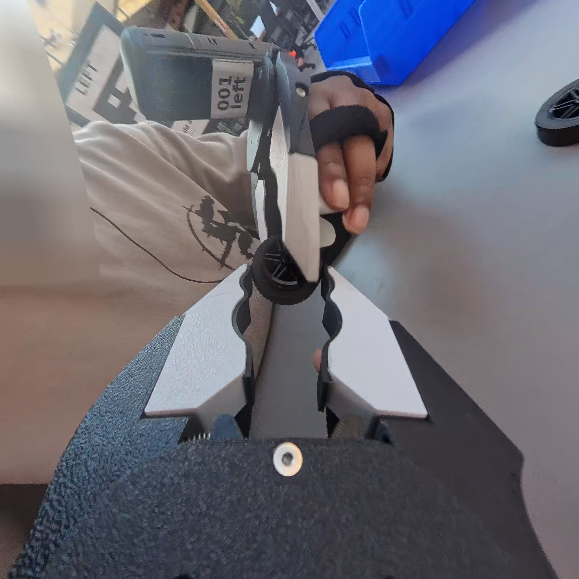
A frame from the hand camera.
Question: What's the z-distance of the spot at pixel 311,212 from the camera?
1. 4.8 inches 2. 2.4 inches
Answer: 1.

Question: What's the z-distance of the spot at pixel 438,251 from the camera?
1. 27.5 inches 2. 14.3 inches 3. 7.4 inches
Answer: 3.

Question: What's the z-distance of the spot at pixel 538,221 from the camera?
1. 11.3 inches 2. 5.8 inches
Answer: 2.

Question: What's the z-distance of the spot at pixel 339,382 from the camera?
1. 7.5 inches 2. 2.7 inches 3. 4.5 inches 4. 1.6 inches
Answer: 2.

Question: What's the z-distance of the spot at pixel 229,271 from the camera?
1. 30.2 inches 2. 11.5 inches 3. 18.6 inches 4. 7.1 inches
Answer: 2.

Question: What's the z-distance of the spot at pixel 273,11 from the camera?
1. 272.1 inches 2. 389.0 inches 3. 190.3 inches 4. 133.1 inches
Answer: 4.

